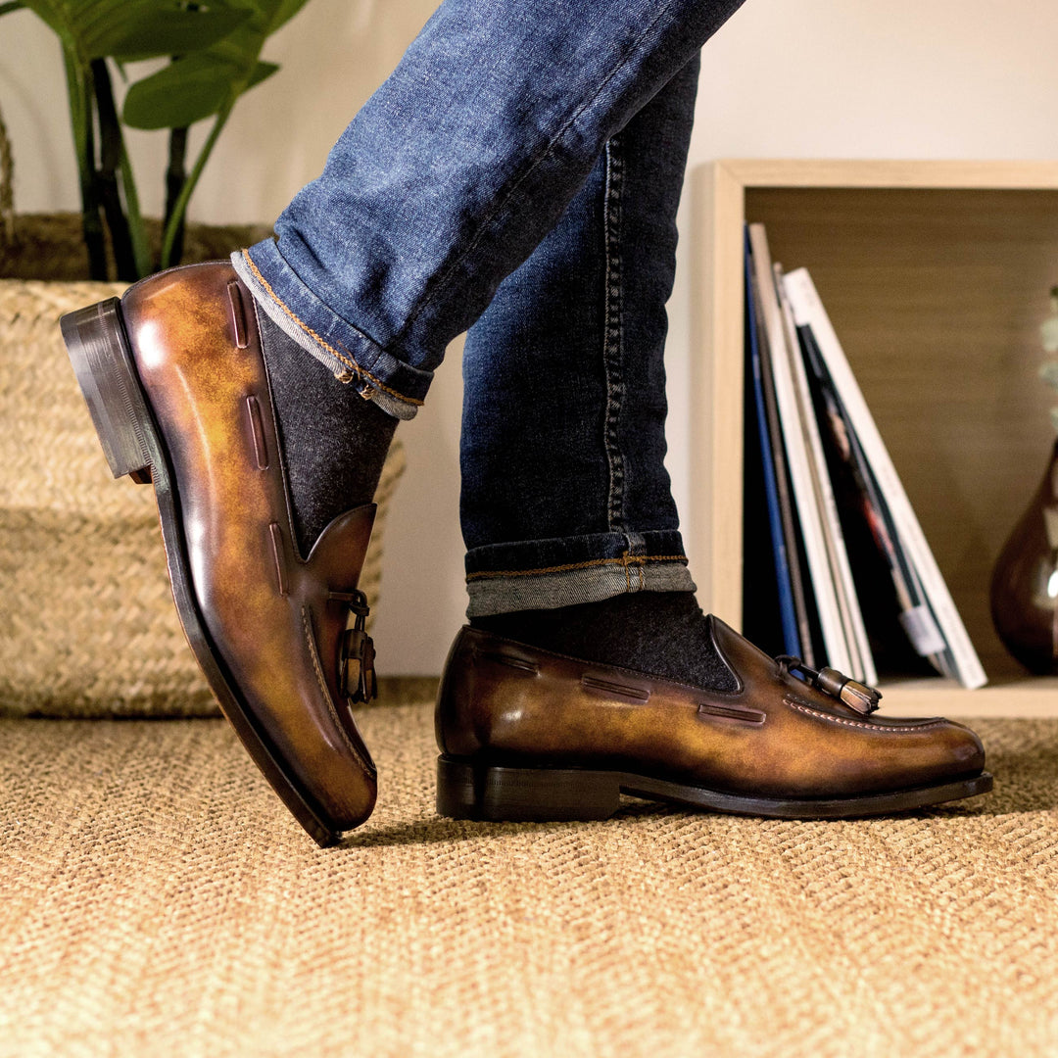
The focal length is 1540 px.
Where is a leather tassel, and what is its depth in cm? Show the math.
Location: (836, 685)
Endpoints: (777, 657), (877, 705)
Span in the image = √((877 - 777)² + (705 - 657)²) = 111 px
Real span ≈ 6.3 cm
Distance = focal length · real span / span in the image = 1540 · 6.3 / 111 = 87.4 cm
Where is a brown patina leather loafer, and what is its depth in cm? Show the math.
Location: (236, 530)
Endpoints: (143, 280), (351, 827)
Span in the image = √((351 - 143)² + (827 - 280)²) = 585 px
Real span ≈ 28.9 cm
Distance = focal length · real span / span in the image = 1540 · 28.9 / 585 = 76.1 cm
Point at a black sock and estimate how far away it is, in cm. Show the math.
Location: (624, 636)
Endpoints: (474, 617), (715, 650)
Span in the image = √((715 - 474)² + (650 - 617)²) = 243 px
Real span ≈ 13.6 cm
Distance = focal length · real span / span in the image = 1540 · 13.6 / 243 = 86.2 cm
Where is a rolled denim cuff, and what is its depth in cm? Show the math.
Location: (572, 571)
Endpoints: (466, 582), (685, 558)
Span in the image = √((685 - 466)² + (582 - 558)²) = 220 px
Real span ≈ 12.1 cm
Distance = focal length · real span / span in the image = 1540 · 12.1 / 220 = 84.7 cm
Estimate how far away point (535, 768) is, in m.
0.847
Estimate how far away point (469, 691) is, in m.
0.849
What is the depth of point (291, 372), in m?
0.767
